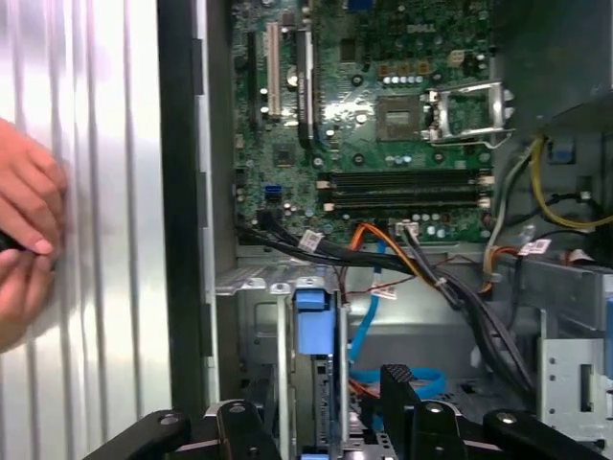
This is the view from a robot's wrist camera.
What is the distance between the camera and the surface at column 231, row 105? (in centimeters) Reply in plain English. The z-distance from the camera to the surface at column 231, row 105 is 36.5 centimeters.
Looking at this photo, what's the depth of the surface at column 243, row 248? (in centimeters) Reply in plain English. The range from the camera to the surface at column 243, row 248 is 37.9 centimeters.
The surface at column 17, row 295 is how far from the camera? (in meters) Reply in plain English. The distance between the lens and the surface at column 17, row 295 is 0.359 meters.
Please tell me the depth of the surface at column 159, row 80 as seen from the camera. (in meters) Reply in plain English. Seen from the camera, the surface at column 159, row 80 lies at a depth of 0.212 meters.
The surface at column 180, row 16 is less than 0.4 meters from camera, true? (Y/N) Y
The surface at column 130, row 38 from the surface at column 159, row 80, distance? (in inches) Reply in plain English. The direct distance between the surface at column 130, row 38 and the surface at column 159, row 80 works out to 9.3 inches.
